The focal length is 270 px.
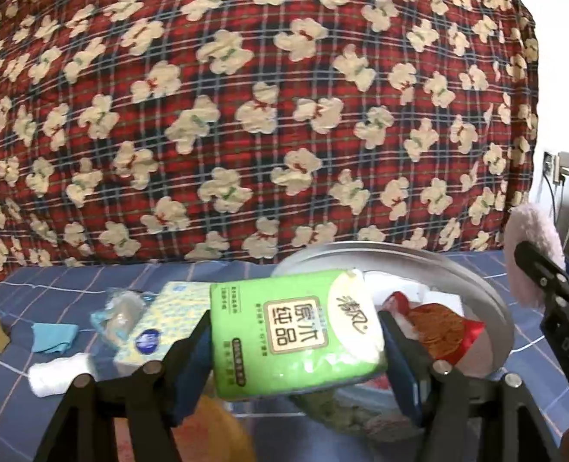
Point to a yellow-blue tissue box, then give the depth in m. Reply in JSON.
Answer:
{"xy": [162, 323], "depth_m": 0.201}

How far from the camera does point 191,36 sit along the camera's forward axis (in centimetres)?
28.9

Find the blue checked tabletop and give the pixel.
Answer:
(11,405)

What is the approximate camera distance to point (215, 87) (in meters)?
0.32

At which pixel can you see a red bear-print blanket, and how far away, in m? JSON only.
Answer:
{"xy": [240, 103], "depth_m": 0.341}

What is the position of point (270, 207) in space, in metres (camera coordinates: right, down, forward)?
(-0.023, -0.037, 0.412)

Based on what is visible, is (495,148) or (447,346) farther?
(495,148)

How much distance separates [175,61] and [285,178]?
24.8cm

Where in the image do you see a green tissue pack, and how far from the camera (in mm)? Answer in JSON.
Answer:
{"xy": [294, 332], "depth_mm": 95}

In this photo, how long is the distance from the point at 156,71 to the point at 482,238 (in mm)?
733

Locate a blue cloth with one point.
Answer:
[52,337]

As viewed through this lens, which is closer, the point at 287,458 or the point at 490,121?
the point at 287,458

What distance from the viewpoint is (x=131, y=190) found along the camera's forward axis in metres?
0.36

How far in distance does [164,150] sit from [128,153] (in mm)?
59

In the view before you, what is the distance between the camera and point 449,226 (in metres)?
0.48

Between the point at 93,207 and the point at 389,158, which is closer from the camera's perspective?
the point at 93,207

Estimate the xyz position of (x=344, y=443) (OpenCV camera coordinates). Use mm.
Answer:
(43, 158, 147)

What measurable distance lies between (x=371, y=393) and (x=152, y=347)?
162 mm

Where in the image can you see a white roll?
[61,373]

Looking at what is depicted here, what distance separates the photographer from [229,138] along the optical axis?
35.9 cm

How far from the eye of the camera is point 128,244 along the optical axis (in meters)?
0.39

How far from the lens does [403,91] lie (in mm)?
374

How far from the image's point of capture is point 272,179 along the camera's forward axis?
1.296 ft
